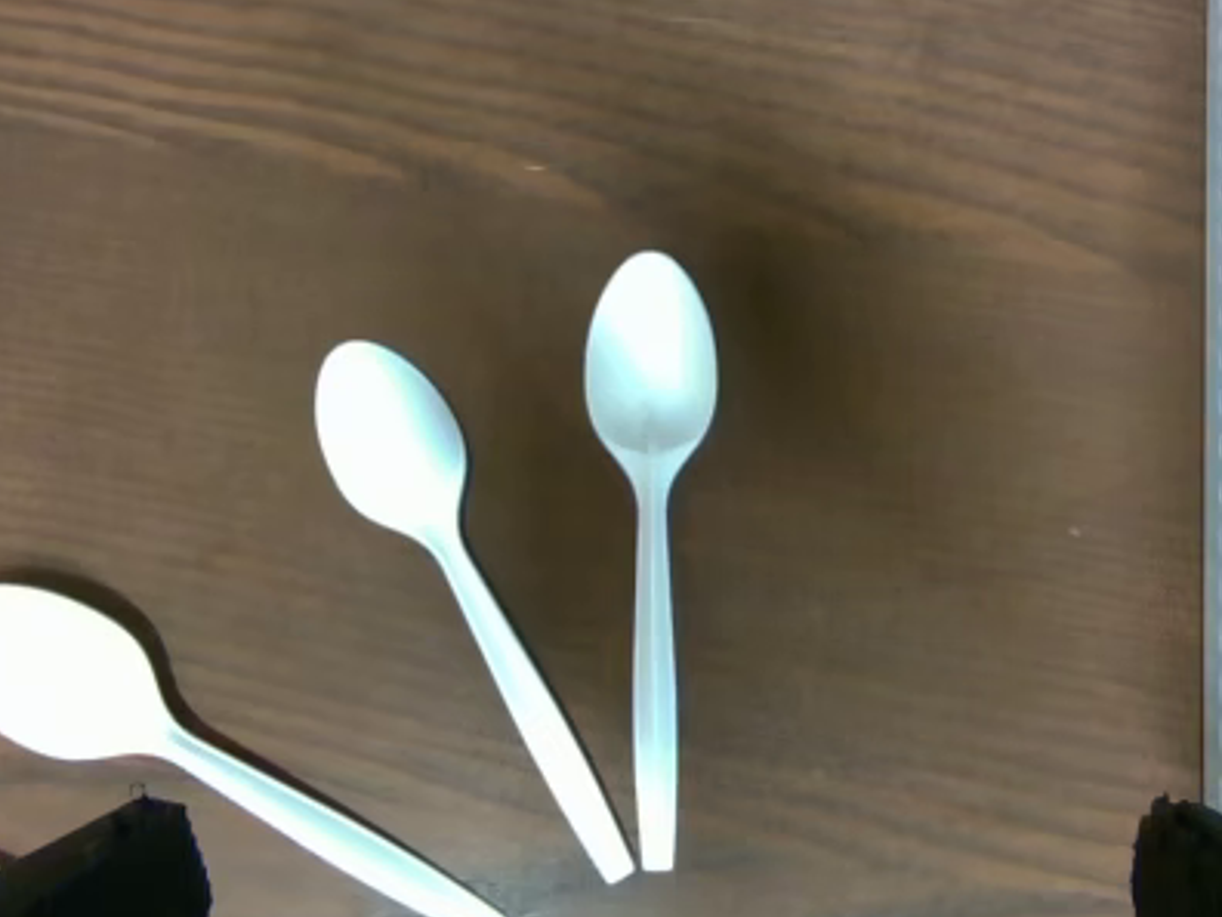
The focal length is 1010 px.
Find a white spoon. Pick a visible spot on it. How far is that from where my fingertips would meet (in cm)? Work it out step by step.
Where the fingertips would meet: at (647, 857), depth ≈ 9.5 cm
White spoon: at (652, 347), depth ≈ 28.5 cm
Ahead = object depth - fingertip depth = 28.5 - 9.5 = 19.0 cm
Right of the fingertips ≈ 0.0 cm
Down from the fingertips ≈ -7.8 cm
Total distance = √(ahead² + right² + down²) = √(19.0² + 0.0² + (-7.8)²) = 20.5 cm
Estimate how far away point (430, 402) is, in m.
0.28
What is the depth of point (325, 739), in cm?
26.7
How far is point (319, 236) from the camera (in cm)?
29.9
